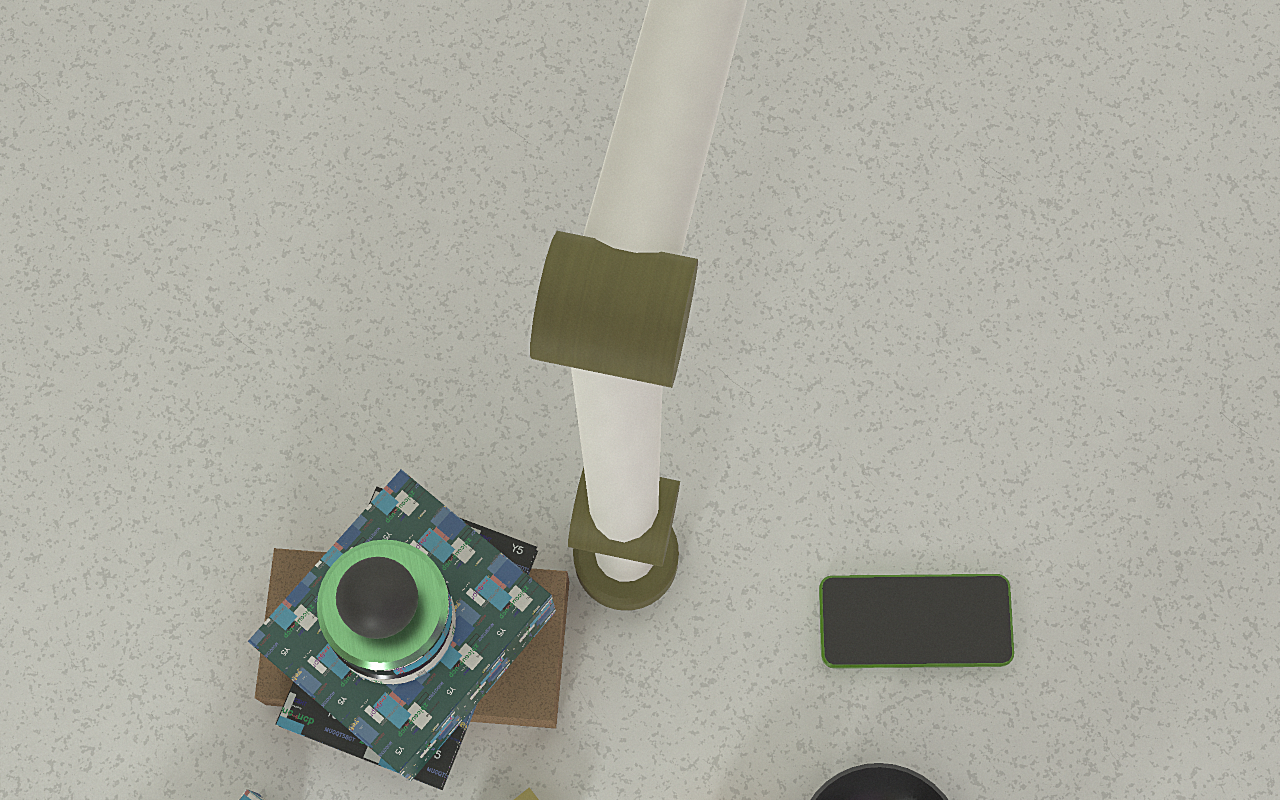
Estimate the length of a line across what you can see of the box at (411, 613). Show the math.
Physical size ≈ 15.5 cm
Endpoints: (328, 711), (479, 535)
Size in pixels = √((479 − 328)² + (711 − 535)²) = 232 px
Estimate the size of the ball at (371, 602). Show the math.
Physical size ≈ 5.0 cm
Endpoints: (348, 626), (405, 569)
Size in pixels = √((405 − 348)² + (626 − 569)²) = 81 px
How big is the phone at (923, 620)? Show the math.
Physical size ≈ 14.2 cm
Endpoints: (820, 622), (1011, 620)
Size in pixels = √((1011 − 820)² + (622 − 620)²) = 191 px
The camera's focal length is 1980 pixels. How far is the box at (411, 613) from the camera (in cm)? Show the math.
Distance = focal length × physical size / size in pixels = 1980 × 15.5 / 232 = 132.3 cm
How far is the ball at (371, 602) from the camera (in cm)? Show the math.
Distance = focal length × physical size / size in pixels = 1980 × 5.0 / 81 = 122.2 cm
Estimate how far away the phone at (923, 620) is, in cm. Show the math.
Distance = focal length × physical size / size in pixels = 1980 × 14.2 / 191 = 147.2 cm
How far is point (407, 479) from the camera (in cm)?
137.2
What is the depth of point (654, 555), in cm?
131.2
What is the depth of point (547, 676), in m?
1.425
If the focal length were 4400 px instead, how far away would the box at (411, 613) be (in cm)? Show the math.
Distance = focal length × physical size / size in pixels = 4400 × 15.5 / 232 = 294.0 cm
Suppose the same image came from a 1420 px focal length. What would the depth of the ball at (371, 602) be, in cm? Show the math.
Distance = focal length × physical size / size in pixels = 1420 × 5.0 / 81 = 87.7 cm
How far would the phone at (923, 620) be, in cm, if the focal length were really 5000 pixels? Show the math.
Distance = focal length × physical size / size in pixels = 5000 × 14.2 / 191 = 371.7 cm
